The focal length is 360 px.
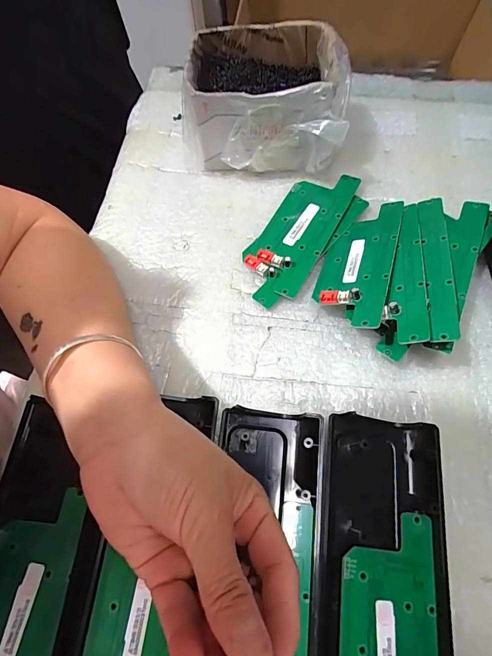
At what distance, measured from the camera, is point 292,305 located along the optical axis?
295mm

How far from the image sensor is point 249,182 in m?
0.354

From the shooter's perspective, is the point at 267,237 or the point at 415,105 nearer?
the point at 267,237

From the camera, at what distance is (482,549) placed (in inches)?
8.82

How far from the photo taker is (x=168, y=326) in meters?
0.293

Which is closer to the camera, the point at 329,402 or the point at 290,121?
the point at 329,402

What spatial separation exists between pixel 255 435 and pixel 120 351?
0.109 meters

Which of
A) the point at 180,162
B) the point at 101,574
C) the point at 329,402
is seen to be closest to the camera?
the point at 101,574

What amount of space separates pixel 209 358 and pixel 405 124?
0.316 meters

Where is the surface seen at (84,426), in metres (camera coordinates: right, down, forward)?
(-0.081, 0.049, 0.182)

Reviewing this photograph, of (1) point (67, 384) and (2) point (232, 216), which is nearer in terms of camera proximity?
(1) point (67, 384)

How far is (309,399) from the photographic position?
26.5 cm

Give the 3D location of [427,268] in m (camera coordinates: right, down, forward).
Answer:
(0.132, -0.044, 0.265)

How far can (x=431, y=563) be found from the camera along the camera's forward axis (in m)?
0.214

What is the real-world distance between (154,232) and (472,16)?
1.454 metres

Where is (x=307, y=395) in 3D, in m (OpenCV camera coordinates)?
(0.045, 0.049, 0.266)

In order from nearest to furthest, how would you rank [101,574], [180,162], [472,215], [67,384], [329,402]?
1. [67,384]
2. [101,574]
3. [329,402]
4. [472,215]
5. [180,162]

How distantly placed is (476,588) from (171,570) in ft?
0.598

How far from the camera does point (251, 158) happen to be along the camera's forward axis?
34.1cm

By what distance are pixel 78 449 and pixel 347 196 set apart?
290mm

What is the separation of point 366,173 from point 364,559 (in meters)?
0.317

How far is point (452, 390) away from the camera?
26.4 centimetres

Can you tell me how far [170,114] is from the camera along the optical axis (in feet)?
1.284
